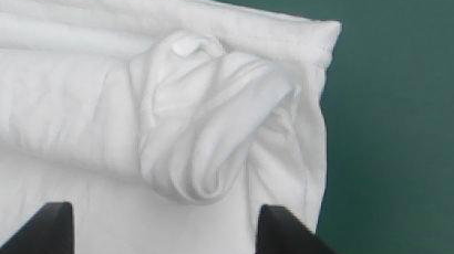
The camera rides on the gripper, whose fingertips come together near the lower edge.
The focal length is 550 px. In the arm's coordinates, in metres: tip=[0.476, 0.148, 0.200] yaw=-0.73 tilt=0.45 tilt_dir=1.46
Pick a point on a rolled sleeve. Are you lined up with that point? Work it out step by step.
Rolled sleeve: pixel (210, 130)
Going straight down, the gripper lands at: (205, 202)
Gap right in the picture ≈ 0.001 m
Gap up in the picture ≈ 0.023 m
Picture right, in the arm's axes = (cos(yaw), sin(yaw)) = (cos(-0.73), sin(-0.73)) = (0.745, -0.667)
Picture up, in the arm's axes = (-sin(yaw), cos(yaw)) = (0.667, 0.745)
Move = gap right × picture right + gap up × picture up = 0.001 × (0.745, -0.667) + 0.023 × (0.667, 0.745) = (0.016, 0.016) m
New position = tip + move = (0.476, 0.148) + (0.016, 0.016) = (0.492, 0.164) m
Distance to move = √(0.016² + 0.016²) = 0.023 m
Lined up (within 0.02 m)? 0.023 ≥ 0.02, so no
